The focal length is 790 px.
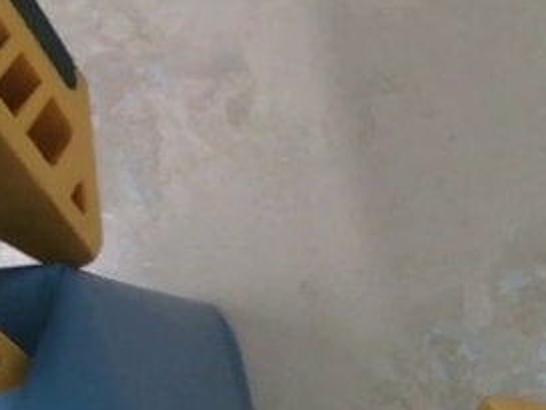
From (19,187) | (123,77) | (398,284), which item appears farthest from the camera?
(123,77)

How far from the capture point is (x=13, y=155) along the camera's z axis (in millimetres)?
141

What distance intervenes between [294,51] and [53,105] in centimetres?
17.1

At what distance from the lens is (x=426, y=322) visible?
0.280 meters

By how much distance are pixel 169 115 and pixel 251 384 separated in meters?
0.108

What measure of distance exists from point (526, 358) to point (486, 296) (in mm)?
24

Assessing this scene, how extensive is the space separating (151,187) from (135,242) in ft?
0.072

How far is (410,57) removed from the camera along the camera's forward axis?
29.8 cm

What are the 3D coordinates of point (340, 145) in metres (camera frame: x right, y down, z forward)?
(0.025, -0.022, 0.297)

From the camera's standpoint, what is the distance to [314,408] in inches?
11.08

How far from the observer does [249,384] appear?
0.287 m

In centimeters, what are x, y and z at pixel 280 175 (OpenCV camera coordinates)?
(0.2, -1.1, 29.9)

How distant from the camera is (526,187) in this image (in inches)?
11.09

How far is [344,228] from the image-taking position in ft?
0.956

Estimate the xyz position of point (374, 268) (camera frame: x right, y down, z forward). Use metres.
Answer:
(0.036, 0.022, 0.287)

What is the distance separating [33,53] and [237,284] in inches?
6.45

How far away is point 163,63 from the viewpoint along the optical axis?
317 mm

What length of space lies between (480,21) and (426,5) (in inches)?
0.83

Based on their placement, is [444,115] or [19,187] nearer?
[19,187]

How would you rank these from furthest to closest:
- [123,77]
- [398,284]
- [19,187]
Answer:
[123,77], [398,284], [19,187]

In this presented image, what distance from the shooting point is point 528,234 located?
0.279 m

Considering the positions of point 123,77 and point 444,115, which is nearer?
point 444,115

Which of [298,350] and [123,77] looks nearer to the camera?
[298,350]
